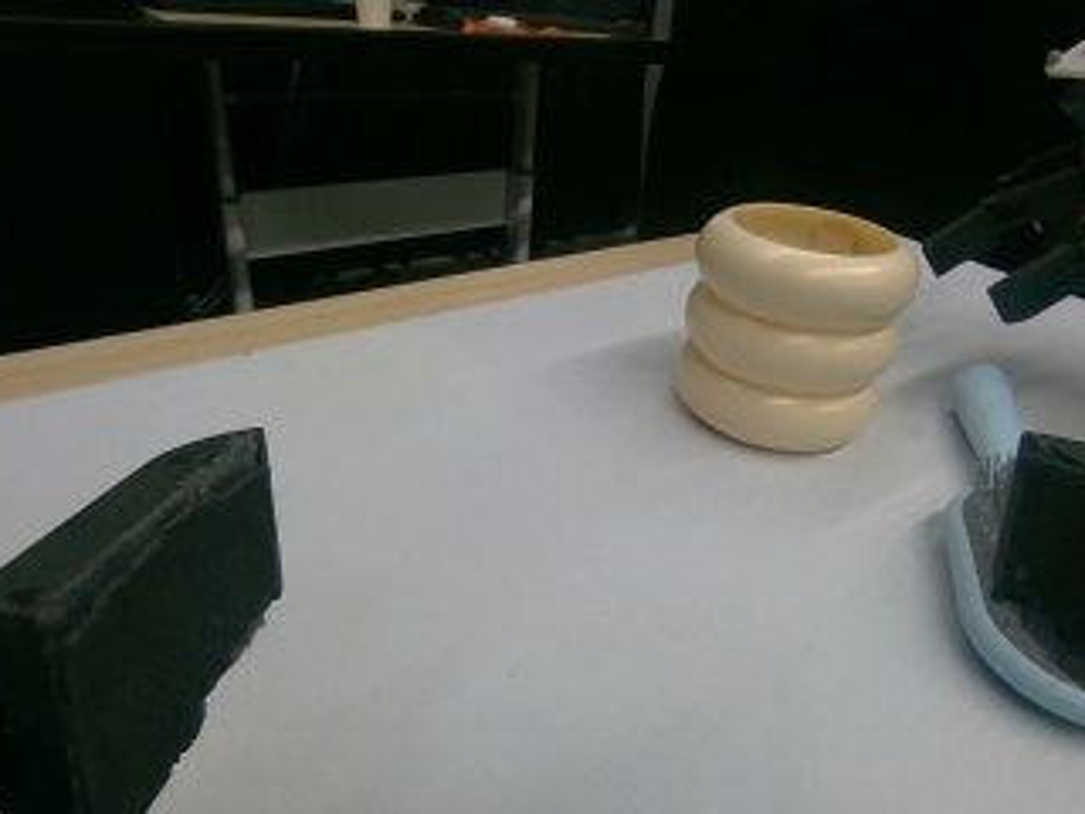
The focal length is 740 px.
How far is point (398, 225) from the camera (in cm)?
180.5
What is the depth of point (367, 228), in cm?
176.0
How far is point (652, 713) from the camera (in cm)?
22.8
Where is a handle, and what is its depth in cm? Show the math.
Position in the image: (981, 388)
Opposite edges: (961, 419), (1016, 404)
Size in pixels = √((1016 - 961)² + (419 - 404)²) = 57 px
Actual size ≈ 2.8 cm
Depth = focal length · actual size / size in pixels = 740 · 2.8 / 57 = 36.4 cm
